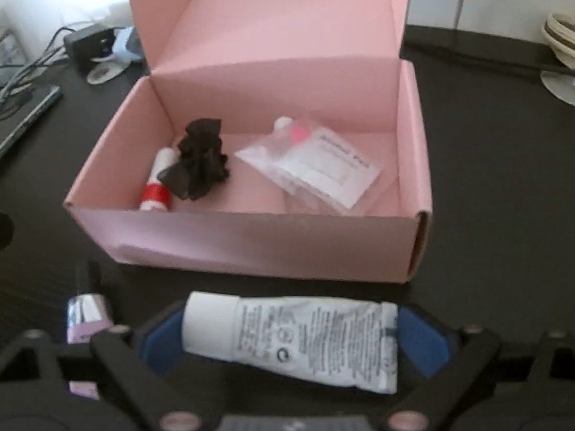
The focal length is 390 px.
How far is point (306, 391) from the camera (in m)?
0.155
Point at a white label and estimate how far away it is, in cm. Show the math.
Position in the image: (321, 167)
Edges: (298, 144), (363, 193)
Span in the image = √((363 − 298)² + (193 − 144)²) = 81 px
Actual span ≈ 4.6 cm
Depth = focal length × actual span / span in the image = 390 × 4.6 / 81 = 22.1 cm
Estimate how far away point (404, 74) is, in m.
0.195
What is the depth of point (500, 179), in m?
0.210
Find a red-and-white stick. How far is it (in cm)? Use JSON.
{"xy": [159, 186], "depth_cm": 21.8}
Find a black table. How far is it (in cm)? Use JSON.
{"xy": [524, 196], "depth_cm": 20.0}
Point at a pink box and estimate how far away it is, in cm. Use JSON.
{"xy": [258, 246], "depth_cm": 16.8}
